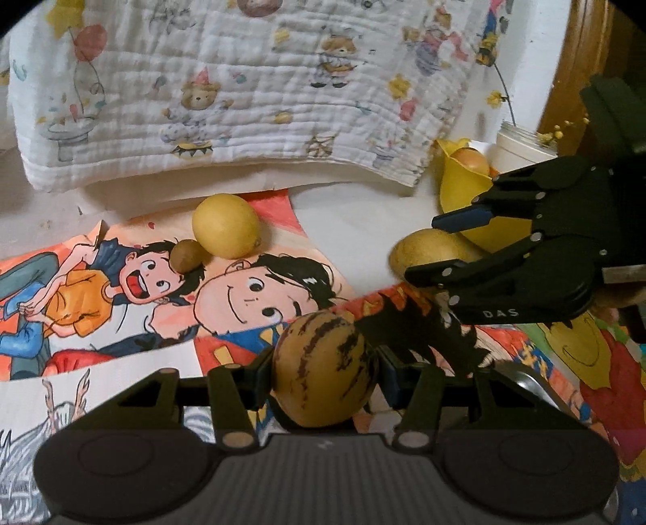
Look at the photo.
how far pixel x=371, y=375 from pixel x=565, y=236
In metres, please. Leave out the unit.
0.127
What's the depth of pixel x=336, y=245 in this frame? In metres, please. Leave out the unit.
0.303
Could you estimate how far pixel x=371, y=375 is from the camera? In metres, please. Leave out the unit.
0.129
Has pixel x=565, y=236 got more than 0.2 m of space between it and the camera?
No.
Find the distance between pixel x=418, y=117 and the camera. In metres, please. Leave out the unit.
0.290
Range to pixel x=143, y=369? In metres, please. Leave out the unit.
0.162
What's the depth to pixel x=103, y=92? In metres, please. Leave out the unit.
0.124
